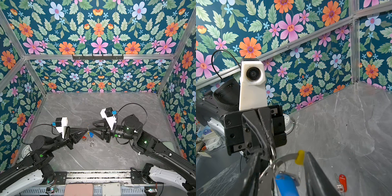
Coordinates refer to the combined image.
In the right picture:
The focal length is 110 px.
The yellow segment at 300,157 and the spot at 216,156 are 75.2 cm apart.
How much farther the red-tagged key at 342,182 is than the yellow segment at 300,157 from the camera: 30.2 cm.
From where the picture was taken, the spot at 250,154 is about 15.7 cm away.
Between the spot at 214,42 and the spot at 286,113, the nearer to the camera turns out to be the spot at 214,42.
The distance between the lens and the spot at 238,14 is 49.8 cm.
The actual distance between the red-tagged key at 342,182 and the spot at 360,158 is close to 10.9 cm.
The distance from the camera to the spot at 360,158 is 44.0 cm.
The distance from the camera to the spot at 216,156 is 61.0 cm.
